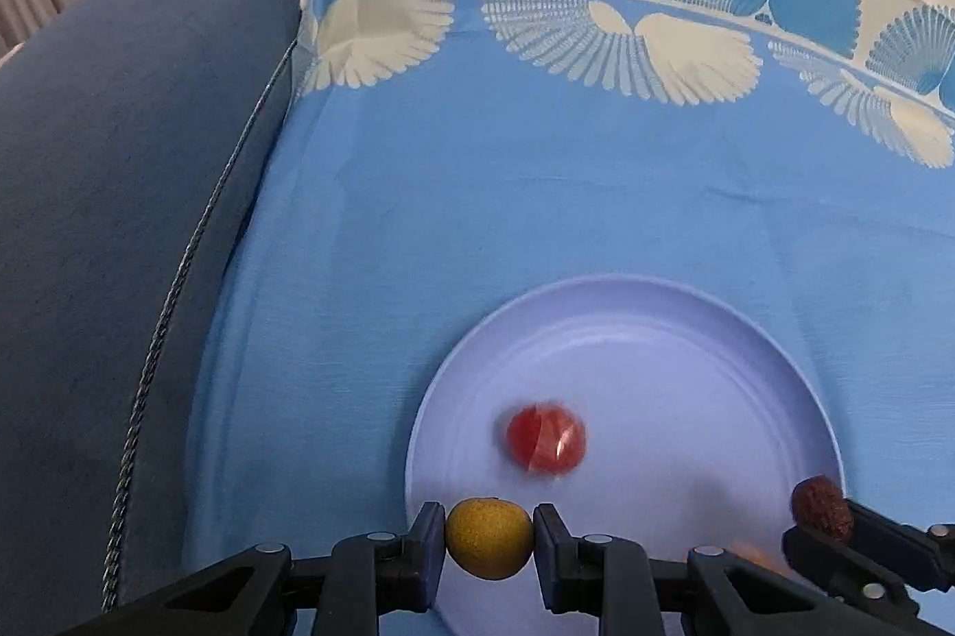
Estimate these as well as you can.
If a horizontal line swept down the image from its top edge, which would it touch first, the yellow fruit located at column 490, row 534 or the red fruit located at column 547, row 436?
=> the red fruit
Suppose someone insists the red fruit located at column 547, row 436 is not closer to the camera than the yellow fruit located at column 490, row 534. Are they wrong or right?
=> right
